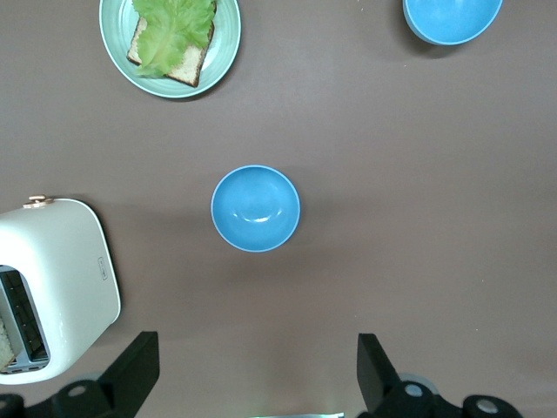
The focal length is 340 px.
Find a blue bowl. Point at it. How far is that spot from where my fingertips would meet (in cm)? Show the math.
Where the fingertips would meet: pixel (260, 340), depth ≈ 16.4 cm
Blue bowl: pixel (256, 202), depth ≈ 54.8 cm
Forward = object depth − fingertip depth = 54.8 − 16.4 = 38.4 cm
Right of the fingertips ≈ -3.0 cm
Down from the fingertips ≈ -7.9 cm
Straight-line distance = √(forward² + right² + down²) = √(38.4² + (-3.0)² + (-7.9)²) = 39.3 cm
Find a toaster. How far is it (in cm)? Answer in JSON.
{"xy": [58, 286], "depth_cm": 43.1}
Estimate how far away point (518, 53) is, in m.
0.51
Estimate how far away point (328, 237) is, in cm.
57.2
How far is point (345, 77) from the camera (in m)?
0.51
